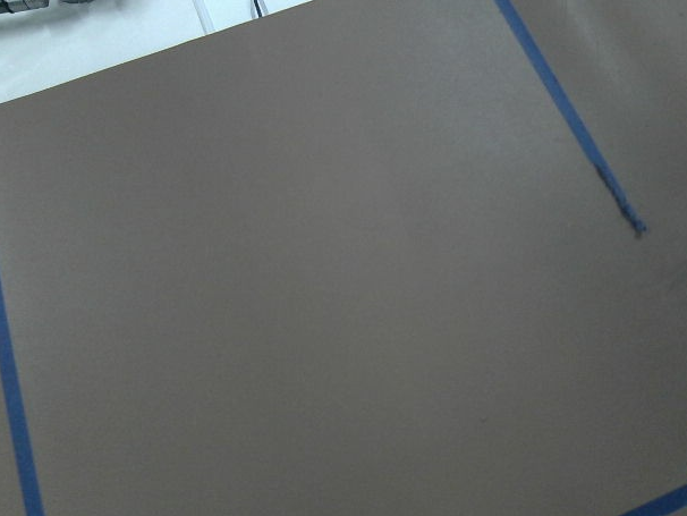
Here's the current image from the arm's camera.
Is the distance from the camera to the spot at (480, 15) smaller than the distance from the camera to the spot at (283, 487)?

No

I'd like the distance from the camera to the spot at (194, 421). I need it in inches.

12.4 inches

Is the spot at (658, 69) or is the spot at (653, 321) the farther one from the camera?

The spot at (658, 69)

